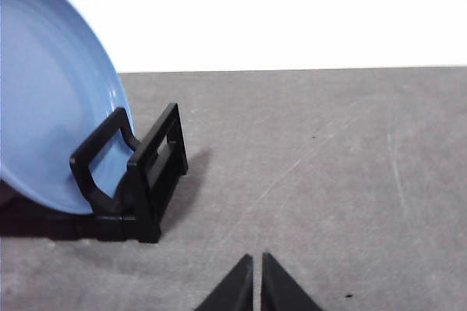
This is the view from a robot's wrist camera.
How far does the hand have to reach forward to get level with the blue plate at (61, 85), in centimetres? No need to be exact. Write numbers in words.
twenty-three centimetres
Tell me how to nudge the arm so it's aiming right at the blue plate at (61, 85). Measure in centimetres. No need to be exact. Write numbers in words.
left by eighteen centimetres, up by four centimetres
